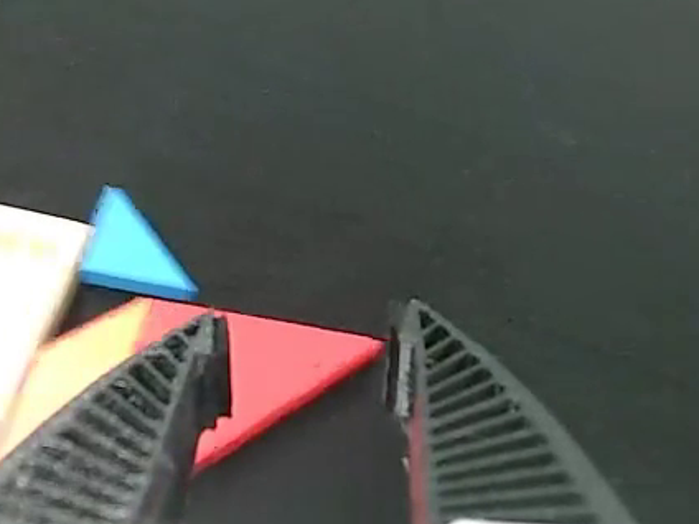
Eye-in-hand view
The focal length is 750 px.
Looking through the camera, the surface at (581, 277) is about 25.6 centimetres away.
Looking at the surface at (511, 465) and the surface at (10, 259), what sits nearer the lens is the surface at (511, 465).
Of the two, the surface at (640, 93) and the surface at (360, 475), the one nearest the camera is the surface at (360, 475).
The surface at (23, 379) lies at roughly 19.3 centimetres from the camera.
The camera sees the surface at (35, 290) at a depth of 20.6 centimetres.
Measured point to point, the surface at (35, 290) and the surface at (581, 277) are 17.1 centimetres apart.
